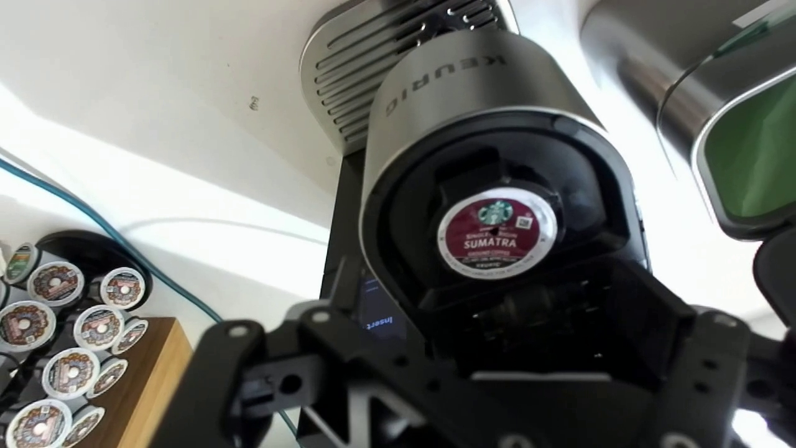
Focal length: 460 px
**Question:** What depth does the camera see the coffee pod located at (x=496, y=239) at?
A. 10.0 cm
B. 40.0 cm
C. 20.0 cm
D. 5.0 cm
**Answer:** C

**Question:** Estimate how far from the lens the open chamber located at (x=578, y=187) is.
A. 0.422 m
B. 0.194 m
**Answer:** B

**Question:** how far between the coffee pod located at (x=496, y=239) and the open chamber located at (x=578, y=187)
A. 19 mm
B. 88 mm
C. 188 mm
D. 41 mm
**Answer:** D

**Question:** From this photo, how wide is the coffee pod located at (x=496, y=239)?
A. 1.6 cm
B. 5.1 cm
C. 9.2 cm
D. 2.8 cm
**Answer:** B

